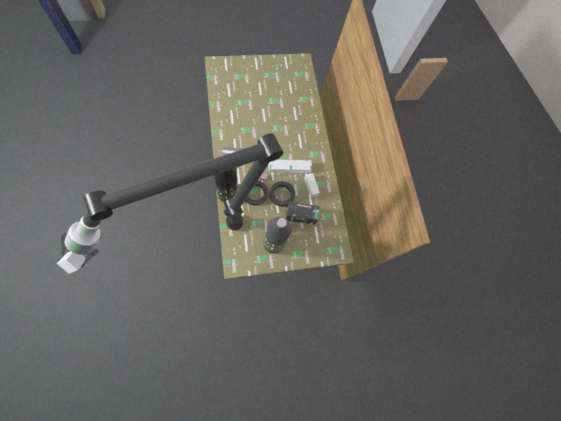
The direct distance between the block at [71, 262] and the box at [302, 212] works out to 2.7 ft.
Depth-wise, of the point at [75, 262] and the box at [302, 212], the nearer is the point at [75, 262].
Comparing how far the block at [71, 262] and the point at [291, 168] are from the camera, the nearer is the block at [71, 262].
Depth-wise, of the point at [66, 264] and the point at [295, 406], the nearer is the point at [66, 264].
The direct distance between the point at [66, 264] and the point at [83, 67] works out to 6.4 ft.
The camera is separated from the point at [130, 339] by 6.1 ft.
